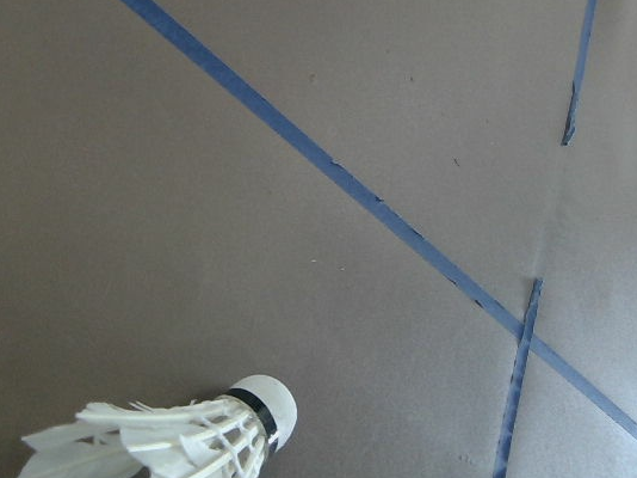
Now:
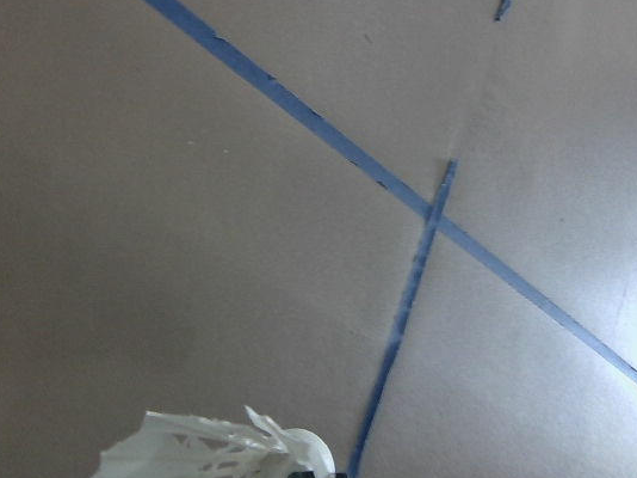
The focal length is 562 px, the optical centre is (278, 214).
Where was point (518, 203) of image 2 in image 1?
[599, 322]
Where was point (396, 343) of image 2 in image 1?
[502, 471]
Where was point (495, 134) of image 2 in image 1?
[572, 252]
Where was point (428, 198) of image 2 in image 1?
[519, 317]
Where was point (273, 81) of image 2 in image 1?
[381, 203]
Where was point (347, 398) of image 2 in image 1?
out of view
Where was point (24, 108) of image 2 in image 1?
[174, 228]
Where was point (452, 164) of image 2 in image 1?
[538, 282]
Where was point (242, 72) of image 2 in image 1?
[355, 194]
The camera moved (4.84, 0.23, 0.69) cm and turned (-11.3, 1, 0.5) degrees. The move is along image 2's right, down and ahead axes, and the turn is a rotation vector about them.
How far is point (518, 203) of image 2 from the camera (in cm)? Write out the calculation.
Match in image 1: (599, 322)
Lens distortion: small
Without the rotation = (599, 322) rotated by (11.3, -1, -0.5) degrees = (581, 207)
Disparity in x = 581 - 518 = 63 px
Pixels from centre = 581 - 278 = 303 px
Depth = (focal length * move right - pixels from centre * move ahead) / disparity = (562 * 4.84 - 303 * 0.69) / 63 = (2720.08 - 209.07) / 63 = 2511.01 / 63 = 39.9 cm
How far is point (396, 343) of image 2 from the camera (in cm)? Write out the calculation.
Match in image 1: (502, 471)
Lens distortion: small
Without the rotation = (502, 471) rotated by (11.3, -1, -0.5) degrees = (478, 344)
Disparity in x = 478 - 396 = 82 px
Pixels from centre = 478 - 278 = 200 px
Depth = (focal length * move right - pixels from centre * move ahead) / disparity = (562 * 4.84 - 200 * 0.69) / 82 = (2720.08 - 138) / 82 = 2582.08 / 82 = 31.5 cm
